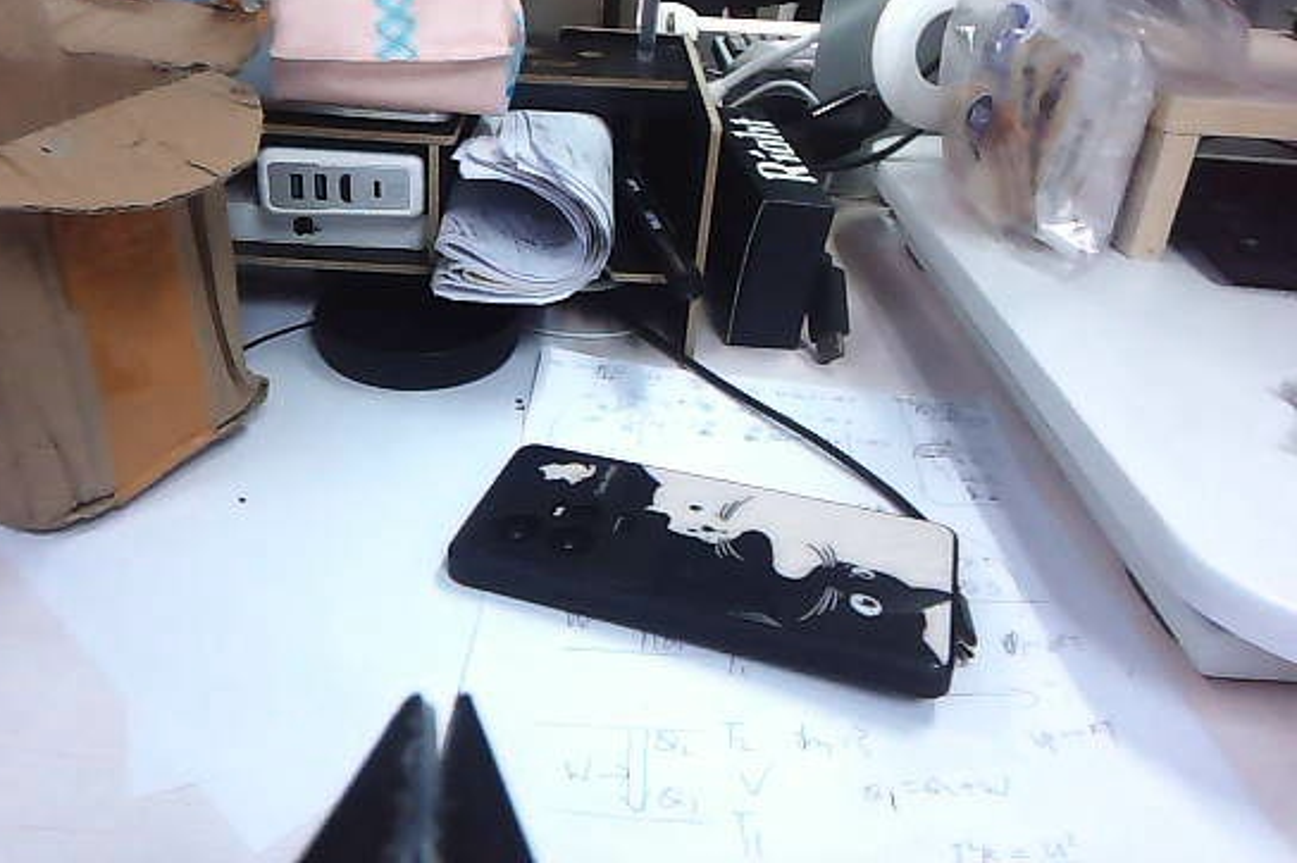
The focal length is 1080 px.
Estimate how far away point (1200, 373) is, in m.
0.434
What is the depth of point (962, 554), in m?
0.407
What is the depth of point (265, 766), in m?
0.304
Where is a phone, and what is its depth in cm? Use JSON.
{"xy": [764, 575], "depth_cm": 36.4}
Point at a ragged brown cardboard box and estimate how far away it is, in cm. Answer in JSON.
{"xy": [5, 339], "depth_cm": 34.8}
